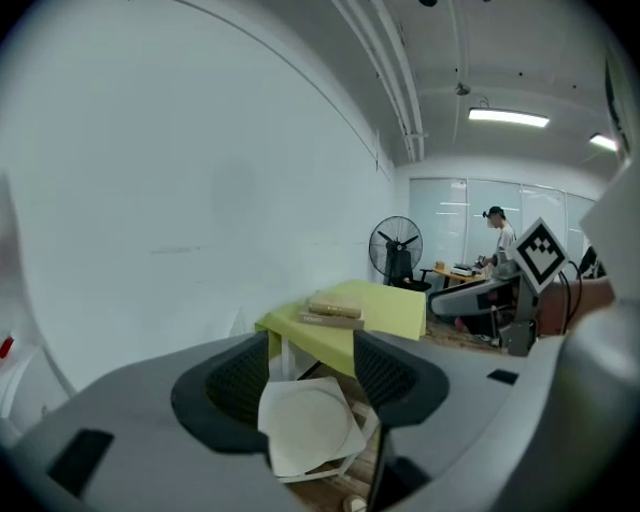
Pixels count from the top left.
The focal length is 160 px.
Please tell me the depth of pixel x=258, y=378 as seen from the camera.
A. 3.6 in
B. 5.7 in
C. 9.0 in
A
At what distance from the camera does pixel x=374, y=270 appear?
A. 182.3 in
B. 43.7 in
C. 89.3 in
C
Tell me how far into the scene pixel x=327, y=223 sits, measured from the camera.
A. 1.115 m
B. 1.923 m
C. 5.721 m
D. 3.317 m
A
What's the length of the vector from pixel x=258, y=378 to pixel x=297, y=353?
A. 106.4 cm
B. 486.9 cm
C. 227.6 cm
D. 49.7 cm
A
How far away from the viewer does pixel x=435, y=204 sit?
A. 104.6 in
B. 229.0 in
A
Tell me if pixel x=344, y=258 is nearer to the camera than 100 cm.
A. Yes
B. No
B
